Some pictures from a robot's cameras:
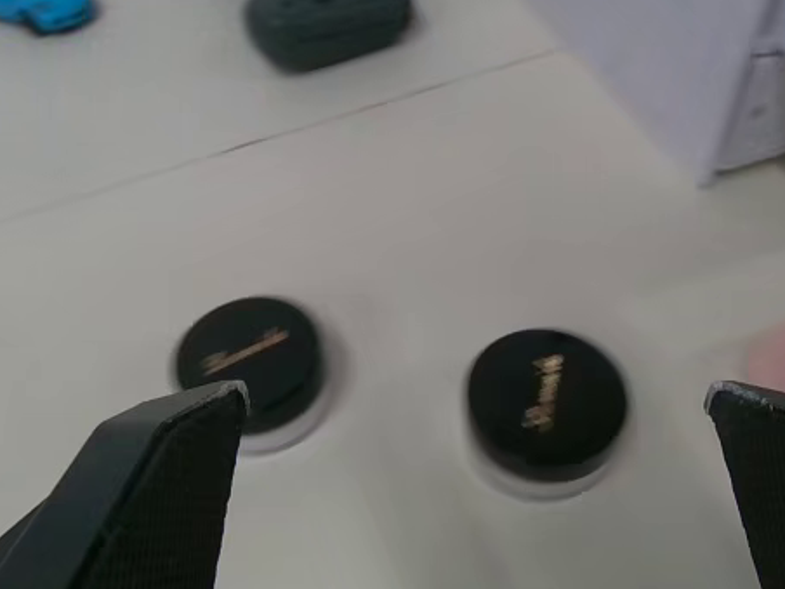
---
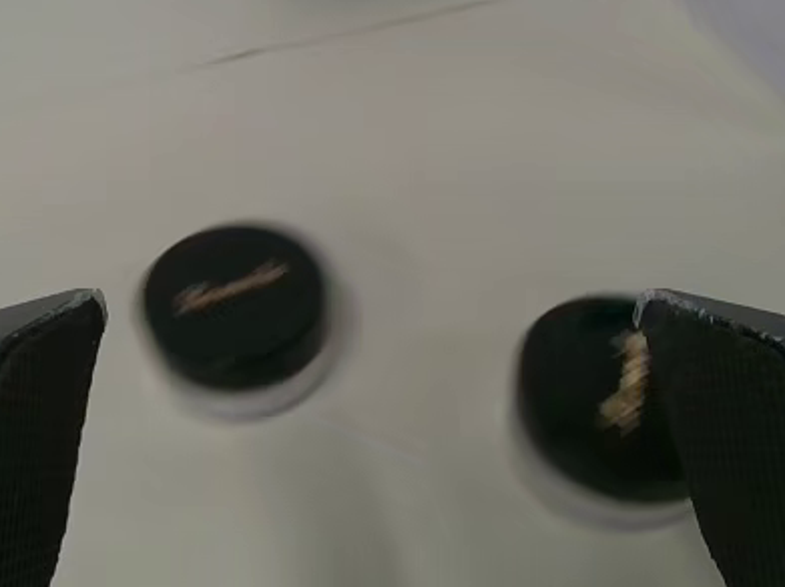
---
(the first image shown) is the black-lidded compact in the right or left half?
right
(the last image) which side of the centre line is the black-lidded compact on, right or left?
left
